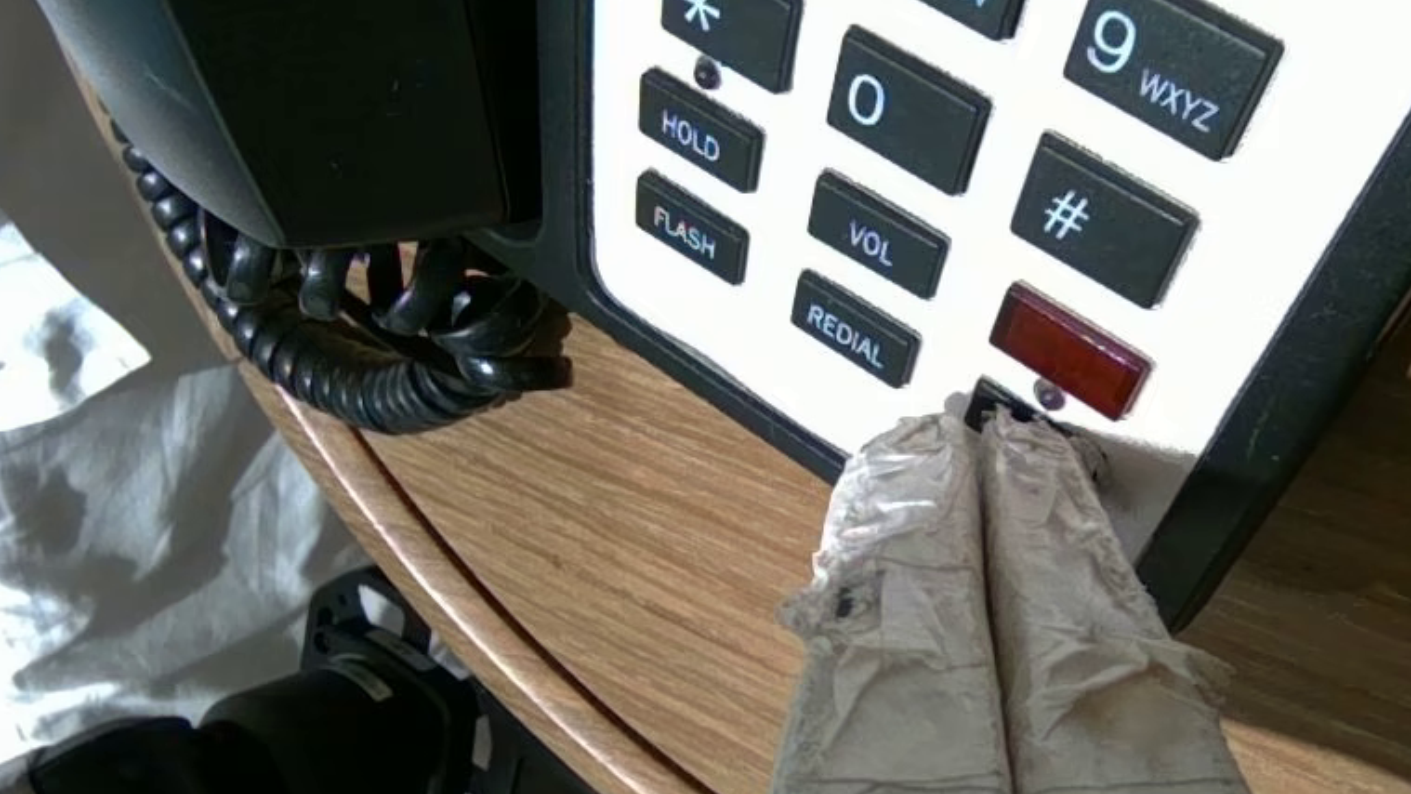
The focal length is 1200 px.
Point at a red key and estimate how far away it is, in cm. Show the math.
Pixel: (1073, 354)
Edge pixels: (999, 311), (1138, 394)
Size in the image = sqrt((1138 - 999)^2 + (394 - 311)^2) = 162 px
Real size ≈ 1.5 cm
Depth = focal length * real size / size in the image = 1200 * 1.5 / 162 = 11.1 cm
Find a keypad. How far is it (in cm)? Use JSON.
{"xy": [975, 75], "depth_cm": 9.8}
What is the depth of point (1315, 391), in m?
0.098
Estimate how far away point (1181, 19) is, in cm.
8.5
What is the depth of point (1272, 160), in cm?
8.8
